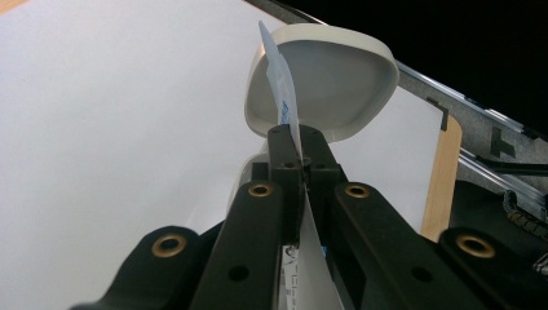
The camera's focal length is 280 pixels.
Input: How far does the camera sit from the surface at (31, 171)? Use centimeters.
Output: About 23.3 cm
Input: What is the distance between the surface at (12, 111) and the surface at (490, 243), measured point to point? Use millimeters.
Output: About 348 mm
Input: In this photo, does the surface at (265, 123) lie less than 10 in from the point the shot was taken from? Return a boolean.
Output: True
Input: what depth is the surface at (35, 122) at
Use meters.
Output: About 0.253 m
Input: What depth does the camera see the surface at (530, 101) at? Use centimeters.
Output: About 131.8 cm
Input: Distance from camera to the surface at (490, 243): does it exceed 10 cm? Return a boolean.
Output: False
